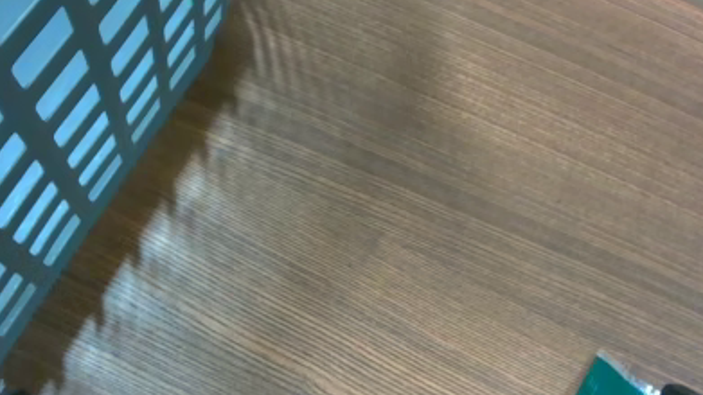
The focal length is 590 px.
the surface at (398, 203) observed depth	35.7 cm
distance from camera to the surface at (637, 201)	37.7 cm
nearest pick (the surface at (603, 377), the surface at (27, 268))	the surface at (27, 268)
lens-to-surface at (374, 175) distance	36.2 cm
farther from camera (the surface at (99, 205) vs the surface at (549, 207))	the surface at (549, 207)
